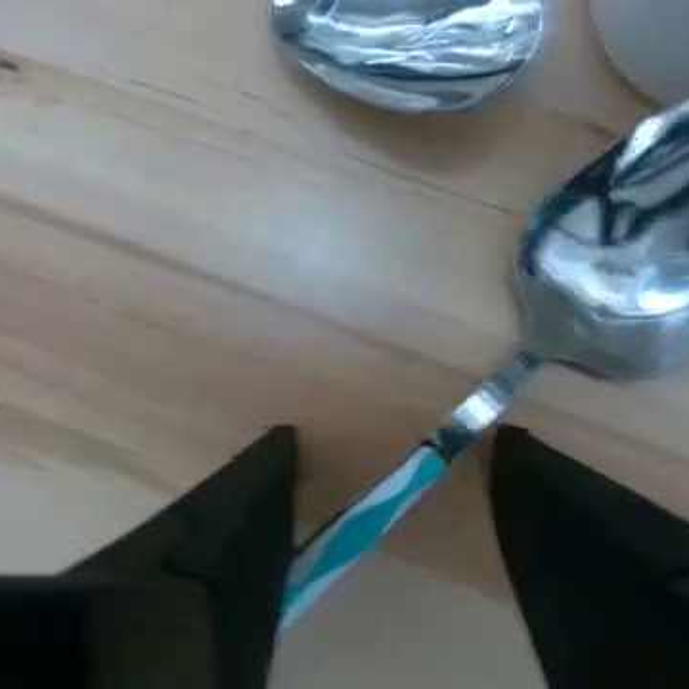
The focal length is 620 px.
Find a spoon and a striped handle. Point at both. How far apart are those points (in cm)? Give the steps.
Spoon: pixel (420, 56), depth ≈ 10.1 cm
Striped handle: pixel (353, 533), depth ≈ 10.0 cm
Gap across the image ≈ 7.8 cm
Depth gap = 10.1 − 10.0 = 0.1 cm
Straight-line distance = √(gap across the image² + depth gap²) = √(7.8² + 0.1²) = 7.8 cm
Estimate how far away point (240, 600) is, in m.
0.068
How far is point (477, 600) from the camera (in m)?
0.105
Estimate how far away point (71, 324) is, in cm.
11.1
